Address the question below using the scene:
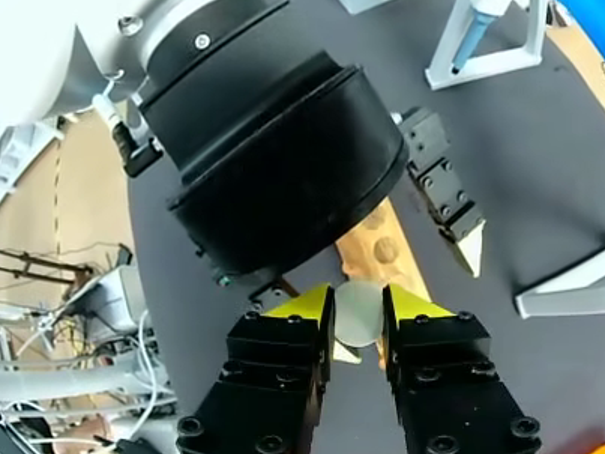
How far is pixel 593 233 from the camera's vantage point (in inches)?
9.48

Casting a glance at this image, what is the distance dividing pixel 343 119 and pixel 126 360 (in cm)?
140.2

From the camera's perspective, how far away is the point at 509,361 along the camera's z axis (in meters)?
0.259

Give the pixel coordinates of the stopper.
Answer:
(358, 325)

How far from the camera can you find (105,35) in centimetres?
8.2

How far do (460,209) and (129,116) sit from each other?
56.8 centimetres

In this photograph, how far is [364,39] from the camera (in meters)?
0.374

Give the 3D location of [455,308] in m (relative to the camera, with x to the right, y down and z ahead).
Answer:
(0.150, 0.089, 0.288)

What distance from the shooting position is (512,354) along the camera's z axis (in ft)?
0.852

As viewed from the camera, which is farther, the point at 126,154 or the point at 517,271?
the point at 517,271

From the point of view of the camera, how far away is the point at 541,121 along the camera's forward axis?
27.9 cm

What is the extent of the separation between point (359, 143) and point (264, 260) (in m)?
0.033

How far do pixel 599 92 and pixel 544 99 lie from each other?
121.0 centimetres

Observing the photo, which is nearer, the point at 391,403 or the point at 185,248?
the point at 391,403

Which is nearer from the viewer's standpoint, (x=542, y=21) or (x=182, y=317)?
(x=542, y=21)

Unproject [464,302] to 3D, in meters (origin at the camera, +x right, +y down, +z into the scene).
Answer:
(0.159, 0.083, 0.286)

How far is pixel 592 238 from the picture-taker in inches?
9.50

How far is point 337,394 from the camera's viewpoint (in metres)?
0.316
